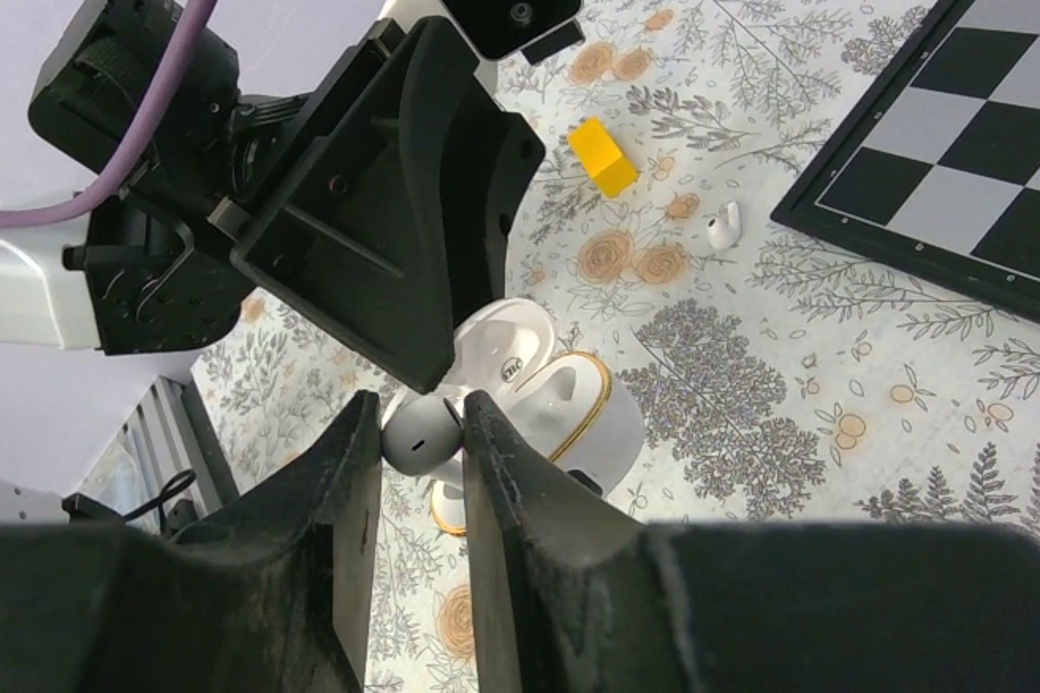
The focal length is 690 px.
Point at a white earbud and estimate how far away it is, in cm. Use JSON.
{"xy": [426, 432], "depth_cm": 14.2}
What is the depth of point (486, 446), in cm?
10.6
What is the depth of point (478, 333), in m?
0.17
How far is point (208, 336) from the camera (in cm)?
32.8
